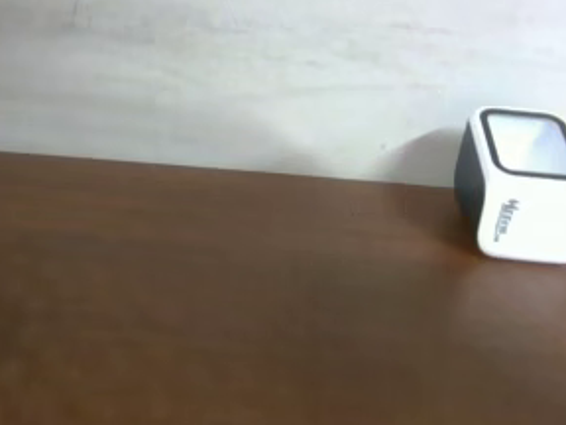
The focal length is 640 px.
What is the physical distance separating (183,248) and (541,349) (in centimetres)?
25.9

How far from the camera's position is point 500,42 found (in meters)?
0.60

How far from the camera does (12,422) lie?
31.2 cm

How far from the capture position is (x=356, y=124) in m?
0.63

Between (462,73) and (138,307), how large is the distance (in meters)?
0.38

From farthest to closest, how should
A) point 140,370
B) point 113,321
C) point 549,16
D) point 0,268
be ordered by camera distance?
point 549,16
point 0,268
point 113,321
point 140,370

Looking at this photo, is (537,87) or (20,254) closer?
(20,254)

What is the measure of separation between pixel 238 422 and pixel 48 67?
1.339 ft

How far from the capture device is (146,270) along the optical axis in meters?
0.46

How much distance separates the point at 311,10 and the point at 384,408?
366 millimetres

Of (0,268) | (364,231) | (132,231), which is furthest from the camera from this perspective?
(364,231)

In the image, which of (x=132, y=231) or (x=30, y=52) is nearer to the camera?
(x=132, y=231)

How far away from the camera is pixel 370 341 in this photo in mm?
414

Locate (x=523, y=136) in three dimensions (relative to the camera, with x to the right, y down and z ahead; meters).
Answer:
(0.199, -0.062, 0.560)

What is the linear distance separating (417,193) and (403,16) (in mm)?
162

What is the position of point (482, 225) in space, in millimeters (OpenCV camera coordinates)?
(156, 11, 522)

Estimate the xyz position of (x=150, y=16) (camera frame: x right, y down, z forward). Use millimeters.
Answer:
(-120, -175, 577)

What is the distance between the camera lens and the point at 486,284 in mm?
495

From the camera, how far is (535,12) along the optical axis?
59.2 cm

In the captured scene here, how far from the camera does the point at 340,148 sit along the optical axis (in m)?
0.64

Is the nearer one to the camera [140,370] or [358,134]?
[140,370]

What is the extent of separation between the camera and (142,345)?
380 mm

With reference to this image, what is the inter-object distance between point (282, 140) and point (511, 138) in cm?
20.6
